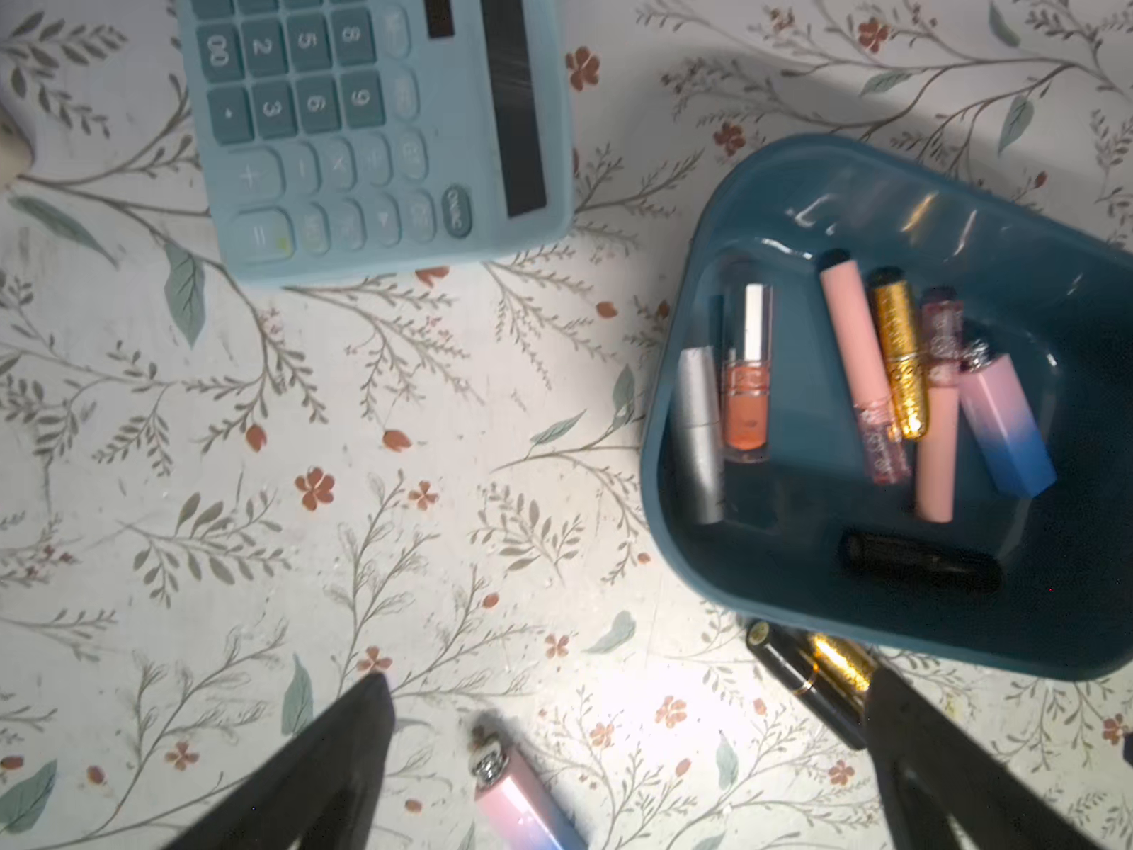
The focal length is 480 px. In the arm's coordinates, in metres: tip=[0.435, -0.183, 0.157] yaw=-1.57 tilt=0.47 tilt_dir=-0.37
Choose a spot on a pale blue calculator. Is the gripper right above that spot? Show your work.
Pale blue calculator: pixel (381, 116)
Going straight down, the gripper lands at: (573, 527)
Gap right in the image ≈ -0.075 m
Gap up in the image ≈ 0.160 m
Image right, in the arm's axes = (cos(yaw), sin(yaw)) = (cos(-1.57), sin(-1.57)) = (0.001, -1.000)
Image up, in the arm's axes = (-sin(yaw), cos(yaw)) = (1.000, 0.001)
Move = gap right * image right + gap up * image up = -0.075 * (0.001, -1.000) + 0.160 * (1.000, 0.001) = (0.160, 0.075) m
Goal = tip + move = (0.435, -0.183) + (0.160, 0.075) = (0.595, -0.108) m
Distance to move = sqrt(0.160^2 + 0.075^2) = 0.177 m
Lined up (within 0.02 m)? 0.177 >= 0.02, so no
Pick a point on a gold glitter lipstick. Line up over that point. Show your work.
Gold glitter lipstick: pixel (896, 316)
Going straight down, the gripper lands at: (573, 527)
Gap right in the image ≈ 0.153 m
Gap up in the image ≈ 0.095 m
Image right, in the arm's axes = (cos(yaw), sin(yaw)) = (cos(-1.57), sin(-1.57)) = (0.001, -1.000)
Image up, in the arm's axes = (-sin(yaw), cos(yaw)) = (1.000, 0.001)
Move = gap right * image right + gap up * image up = 0.153 * (0.001, -1.000) + 0.095 * (1.000, 0.001) = (0.095, -0.153) m
Goal = tip + move = (0.435, -0.183) + (0.095, -0.153) = (0.530, -0.336) m
Distance to move = sqrt(0.095^2 + (-0.153)^2) = 0.180 m
Lined up already (within 0.02 m)? 0.180 >= 0.02, so no
